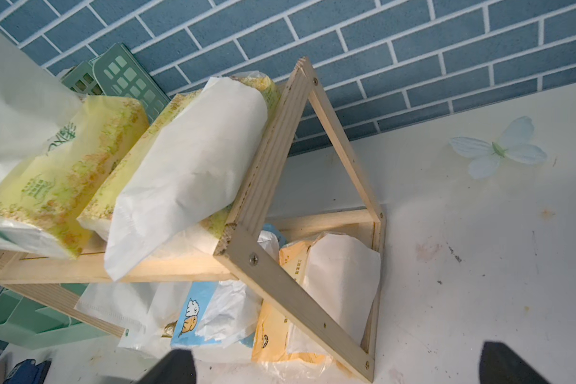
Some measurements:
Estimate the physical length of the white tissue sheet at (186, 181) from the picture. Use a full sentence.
The estimate for the length of the white tissue sheet at (186, 181) is 12.9 centimetres.
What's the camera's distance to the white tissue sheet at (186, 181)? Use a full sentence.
The estimated depth of the white tissue sheet at (186, 181) from the camera is 16.7 centimetres.
